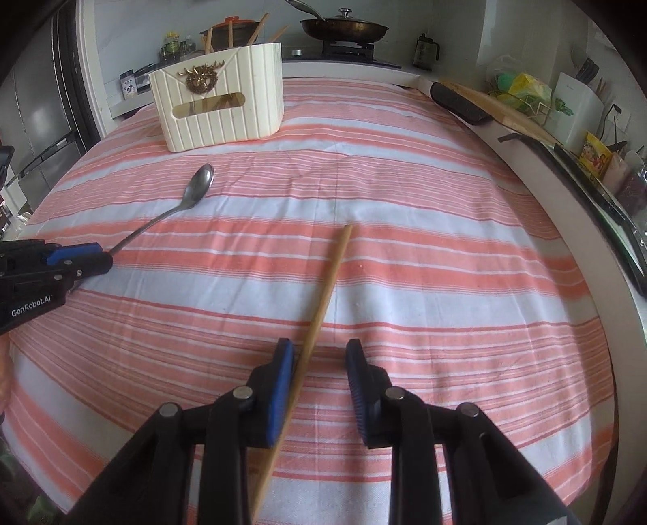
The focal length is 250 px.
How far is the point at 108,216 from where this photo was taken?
19.2cm

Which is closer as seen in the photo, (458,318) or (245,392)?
(245,392)

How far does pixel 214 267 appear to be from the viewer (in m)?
0.15

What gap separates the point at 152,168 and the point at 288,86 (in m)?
0.43

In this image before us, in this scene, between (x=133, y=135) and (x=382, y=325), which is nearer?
(x=382, y=325)

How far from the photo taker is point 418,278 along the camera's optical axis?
0.16 meters

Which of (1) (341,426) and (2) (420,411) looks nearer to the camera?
(2) (420,411)

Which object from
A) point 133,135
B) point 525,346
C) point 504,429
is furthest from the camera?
point 133,135

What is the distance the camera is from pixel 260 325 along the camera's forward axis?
132mm

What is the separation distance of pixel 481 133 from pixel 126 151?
0.61 m

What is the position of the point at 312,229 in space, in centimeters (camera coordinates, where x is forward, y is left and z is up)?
(18.1, 0.8, 2.4)

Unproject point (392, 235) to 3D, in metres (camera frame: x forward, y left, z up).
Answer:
(0.178, -0.051, 0.020)

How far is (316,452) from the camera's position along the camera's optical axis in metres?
0.09

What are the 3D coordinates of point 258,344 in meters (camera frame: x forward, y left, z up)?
(0.125, 0.035, -0.044)

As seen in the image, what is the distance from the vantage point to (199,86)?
8.14 inches

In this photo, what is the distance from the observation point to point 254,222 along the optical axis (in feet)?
0.60

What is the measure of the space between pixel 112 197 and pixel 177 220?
14.3 cm

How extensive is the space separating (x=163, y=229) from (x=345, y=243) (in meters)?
0.15

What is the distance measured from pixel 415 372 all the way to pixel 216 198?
20.2 centimetres

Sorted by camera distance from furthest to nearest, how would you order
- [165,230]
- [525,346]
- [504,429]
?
[165,230]
[525,346]
[504,429]

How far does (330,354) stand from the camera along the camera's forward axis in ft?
0.41

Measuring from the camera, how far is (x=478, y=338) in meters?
0.13

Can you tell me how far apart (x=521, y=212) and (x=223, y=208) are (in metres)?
0.31
